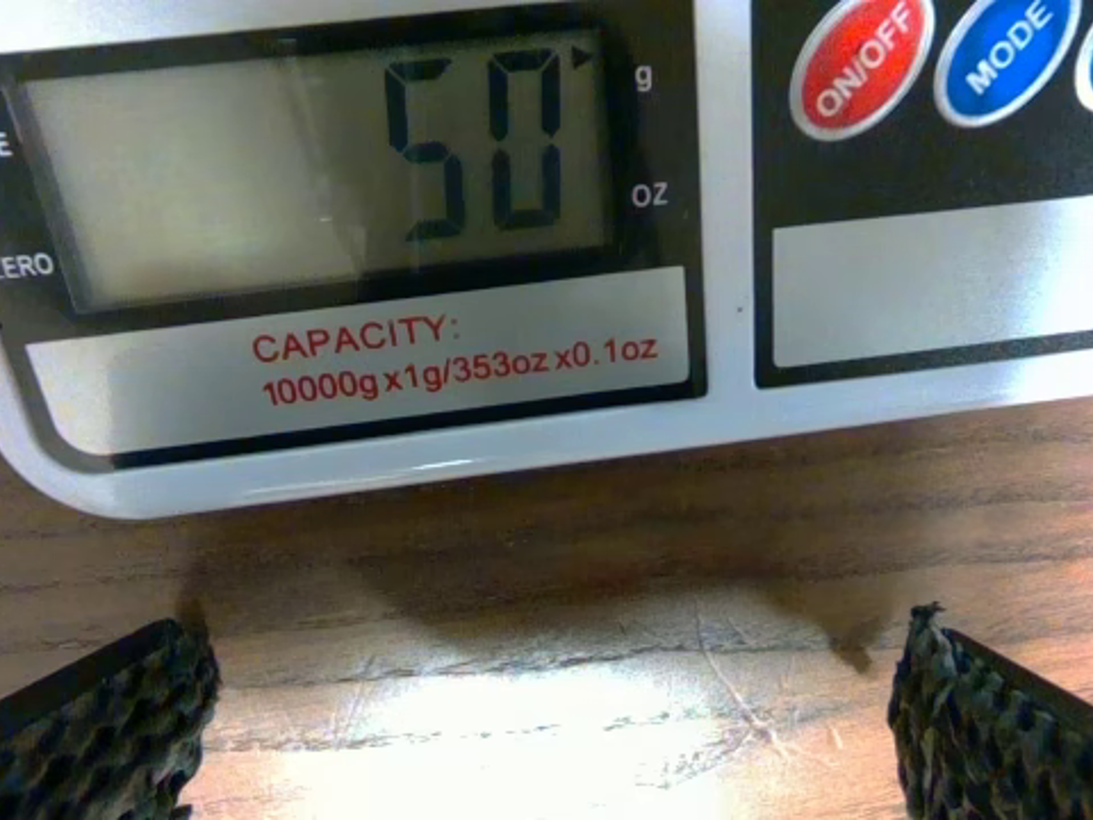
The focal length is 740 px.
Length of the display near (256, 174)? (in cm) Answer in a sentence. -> At its longest, the display near (256, 174) measures roughly 5.1 centimetres.
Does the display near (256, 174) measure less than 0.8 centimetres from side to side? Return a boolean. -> False
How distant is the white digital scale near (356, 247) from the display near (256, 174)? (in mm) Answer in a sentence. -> As the crow flies, the display near (256, 174) to the white digital scale near (356, 247) is 11 millimetres.
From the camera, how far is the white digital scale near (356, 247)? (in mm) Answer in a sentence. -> The white digital scale near (356, 247) is at a depth of 71 millimetres.
